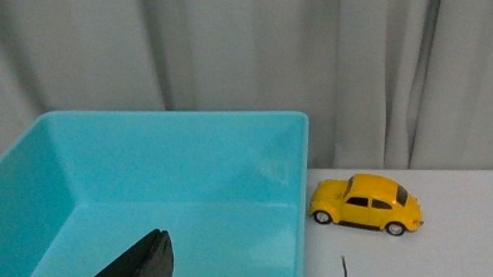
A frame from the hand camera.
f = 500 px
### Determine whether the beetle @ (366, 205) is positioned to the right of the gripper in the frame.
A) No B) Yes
B) Yes

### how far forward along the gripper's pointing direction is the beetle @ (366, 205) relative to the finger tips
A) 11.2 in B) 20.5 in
A) 11.2 in

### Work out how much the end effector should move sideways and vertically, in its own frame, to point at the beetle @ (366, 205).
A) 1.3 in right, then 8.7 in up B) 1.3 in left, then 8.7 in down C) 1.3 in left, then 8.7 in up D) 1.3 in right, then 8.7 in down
D) 1.3 in right, then 8.7 in down

